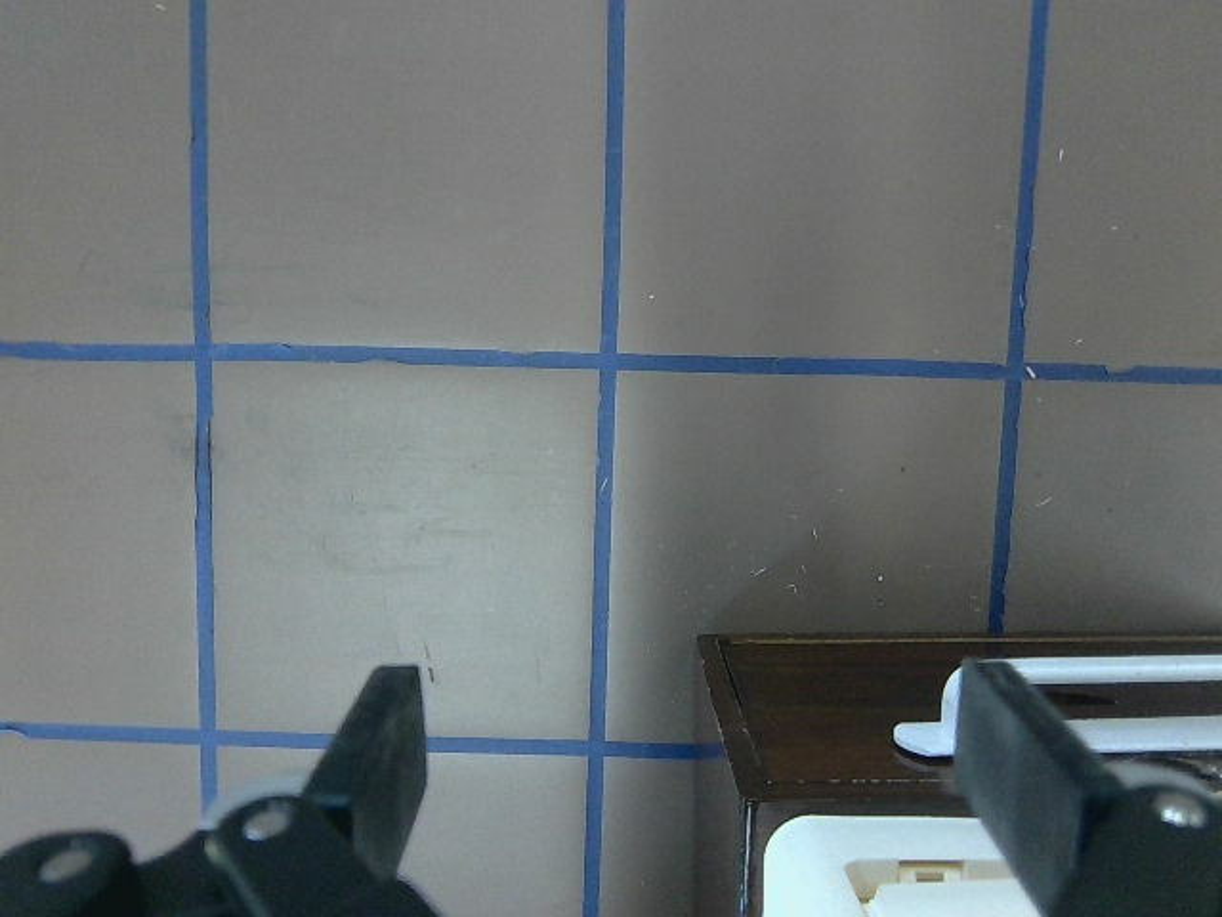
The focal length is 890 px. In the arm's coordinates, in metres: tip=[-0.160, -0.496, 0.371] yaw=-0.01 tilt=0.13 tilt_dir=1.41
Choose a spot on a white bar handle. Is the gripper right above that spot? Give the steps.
White bar handle: at (1156, 734)
Spot straight below the gripper: (649, 474)
Offset right in the image ≈ 0.198 m
Offset up in the image ≈ -0.090 m
Image right, in the arm's axes = (cos(yaw), sin(yaw)) = (cos(-0.01), sin(-0.01)) = (1.000, -0.010)
Image up, in the arm's axes = (-sin(yaw), cos(yaw)) = (0.010, 1.000)
Move = offset right × image right + offset up × image up = 0.198 × (1.000, -0.010) + (-0.090) × (0.010, 1.000) = (0.197, -0.092) m
Target = tip + move = (-0.160, -0.496) + (0.197, -0.092) = (0.037, -0.588) m
Distance to move = √(0.197² + (-0.092)²) = 0.217 m
Lined up (within 0.02 m)? 0.217 ≥ 0.02, so no
